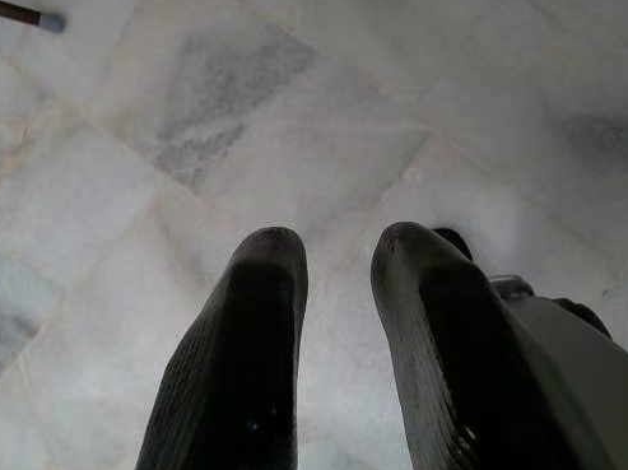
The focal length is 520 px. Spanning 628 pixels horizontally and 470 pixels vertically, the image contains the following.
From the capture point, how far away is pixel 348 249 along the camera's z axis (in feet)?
2.198

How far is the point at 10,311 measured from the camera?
774mm

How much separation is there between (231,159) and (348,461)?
1.386ft

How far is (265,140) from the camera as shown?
68.5cm

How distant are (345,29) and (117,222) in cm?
41.2

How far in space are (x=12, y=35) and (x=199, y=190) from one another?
39.7 centimetres

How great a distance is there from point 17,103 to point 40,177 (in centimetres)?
12.1

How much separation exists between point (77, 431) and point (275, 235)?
805 millimetres

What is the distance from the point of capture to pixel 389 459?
67.1cm

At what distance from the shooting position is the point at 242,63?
68.6cm

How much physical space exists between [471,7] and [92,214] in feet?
1.918

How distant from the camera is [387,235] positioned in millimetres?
100

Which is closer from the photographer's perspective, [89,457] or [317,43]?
[317,43]

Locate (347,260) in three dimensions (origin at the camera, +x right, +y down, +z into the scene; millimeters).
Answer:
(42, 32, 671)

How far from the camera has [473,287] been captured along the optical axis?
0.072m

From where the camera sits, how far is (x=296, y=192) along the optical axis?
0.680 m

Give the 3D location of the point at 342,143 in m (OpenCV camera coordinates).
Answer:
(0.036, -0.119, 0.666)

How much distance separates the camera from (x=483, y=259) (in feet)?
2.101

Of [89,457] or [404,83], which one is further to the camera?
[89,457]

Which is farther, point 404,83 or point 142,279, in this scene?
point 142,279

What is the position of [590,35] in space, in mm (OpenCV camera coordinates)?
(330, -239, 612)
